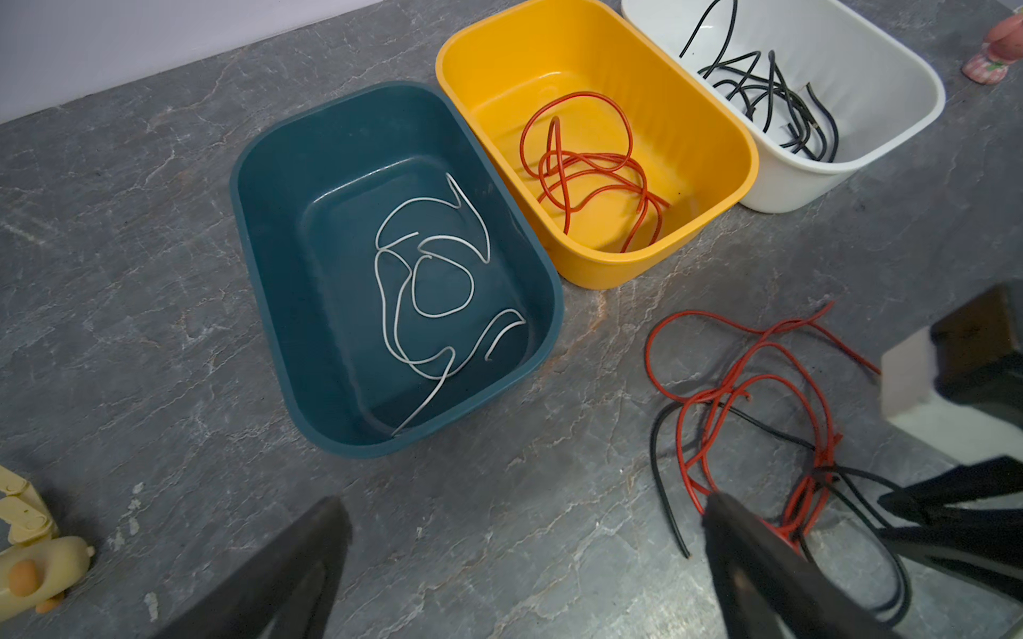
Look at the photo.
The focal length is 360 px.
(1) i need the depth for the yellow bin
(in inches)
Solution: 13.7 inches
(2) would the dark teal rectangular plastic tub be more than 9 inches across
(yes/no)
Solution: No
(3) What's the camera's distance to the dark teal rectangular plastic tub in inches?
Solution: 12.1 inches
